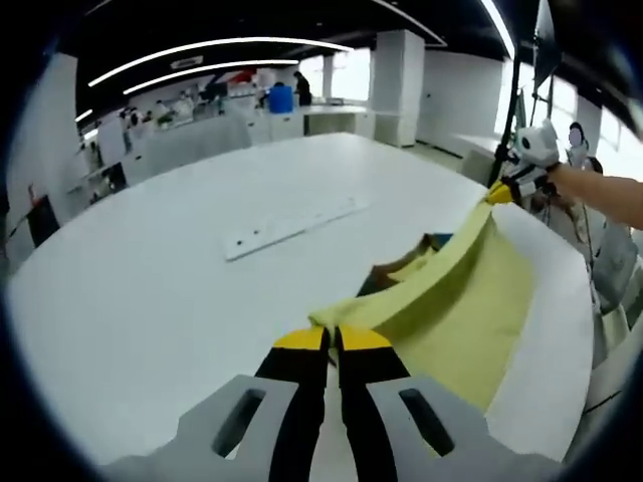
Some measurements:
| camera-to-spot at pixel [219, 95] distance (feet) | 13 |
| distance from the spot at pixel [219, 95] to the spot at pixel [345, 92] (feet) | 10 |
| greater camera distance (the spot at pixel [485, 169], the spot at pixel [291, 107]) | spot at pixel [291, 107] |
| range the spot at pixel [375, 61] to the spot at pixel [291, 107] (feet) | 8 |
